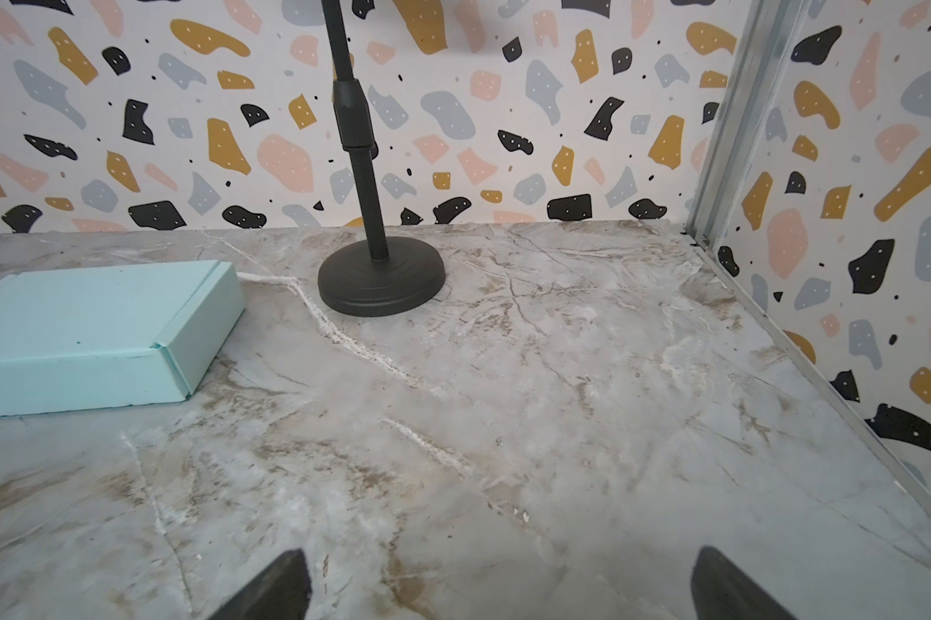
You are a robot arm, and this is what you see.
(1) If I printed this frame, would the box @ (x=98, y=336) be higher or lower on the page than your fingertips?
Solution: Higher
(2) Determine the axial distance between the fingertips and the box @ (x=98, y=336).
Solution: 16 cm
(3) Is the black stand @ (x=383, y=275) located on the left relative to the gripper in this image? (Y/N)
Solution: Y
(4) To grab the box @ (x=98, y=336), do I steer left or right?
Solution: Left
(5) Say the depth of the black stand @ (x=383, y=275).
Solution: 34 cm
